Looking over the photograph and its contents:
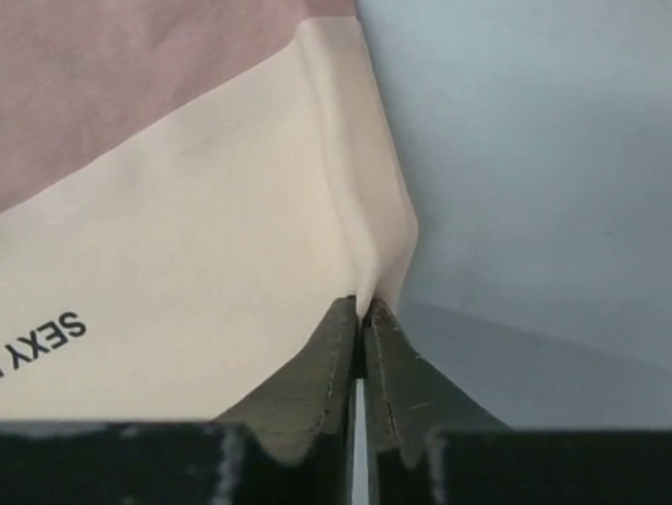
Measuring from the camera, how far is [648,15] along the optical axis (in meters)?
0.147

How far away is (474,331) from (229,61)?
90 millimetres

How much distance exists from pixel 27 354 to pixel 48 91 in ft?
0.232

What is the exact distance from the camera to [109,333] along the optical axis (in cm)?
17.4

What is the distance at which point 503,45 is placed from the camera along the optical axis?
15.2 centimetres

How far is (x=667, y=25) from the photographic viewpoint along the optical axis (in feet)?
0.483

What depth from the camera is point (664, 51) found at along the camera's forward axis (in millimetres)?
148

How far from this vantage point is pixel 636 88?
15.0 cm

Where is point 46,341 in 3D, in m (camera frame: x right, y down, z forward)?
(-0.078, 0.024, 0.176)

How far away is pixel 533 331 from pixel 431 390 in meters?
0.078

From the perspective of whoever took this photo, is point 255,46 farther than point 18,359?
No

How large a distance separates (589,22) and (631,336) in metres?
0.078

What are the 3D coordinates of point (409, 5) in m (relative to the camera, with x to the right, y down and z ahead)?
(0.018, -0.059, 0.152)

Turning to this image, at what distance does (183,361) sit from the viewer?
171 mm

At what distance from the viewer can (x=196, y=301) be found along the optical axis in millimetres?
169

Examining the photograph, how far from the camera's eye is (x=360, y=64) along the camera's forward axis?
6.02 inches

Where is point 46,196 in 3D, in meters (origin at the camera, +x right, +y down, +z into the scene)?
(-0.075, -0.015, 0.169)

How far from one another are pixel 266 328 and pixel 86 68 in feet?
0.259

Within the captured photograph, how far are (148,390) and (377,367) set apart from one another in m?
0.093

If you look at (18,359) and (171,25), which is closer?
(171,25)
